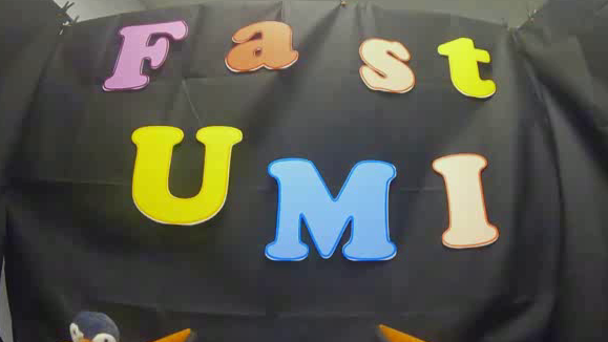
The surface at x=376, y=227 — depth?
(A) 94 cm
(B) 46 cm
A

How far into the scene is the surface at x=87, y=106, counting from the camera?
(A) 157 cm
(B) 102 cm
B

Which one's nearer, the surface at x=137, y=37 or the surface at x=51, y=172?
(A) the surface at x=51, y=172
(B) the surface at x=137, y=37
A

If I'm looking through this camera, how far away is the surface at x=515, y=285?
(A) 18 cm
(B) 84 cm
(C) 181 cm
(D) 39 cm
B

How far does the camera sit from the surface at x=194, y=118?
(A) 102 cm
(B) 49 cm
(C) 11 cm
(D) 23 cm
A

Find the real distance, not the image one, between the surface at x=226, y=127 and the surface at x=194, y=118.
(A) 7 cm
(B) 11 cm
B

